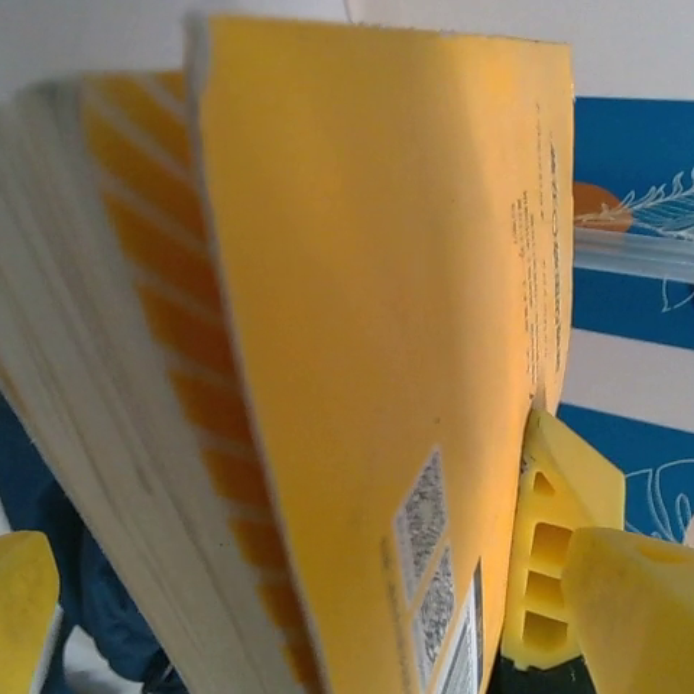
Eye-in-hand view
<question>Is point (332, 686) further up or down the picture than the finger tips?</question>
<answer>down</answer>
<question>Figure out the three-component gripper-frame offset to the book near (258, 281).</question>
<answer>0.5 centimetres to the left, 5.5 centimetres up, 2.2 centimetres back</answer>
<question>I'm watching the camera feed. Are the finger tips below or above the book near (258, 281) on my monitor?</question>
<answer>below</answer>
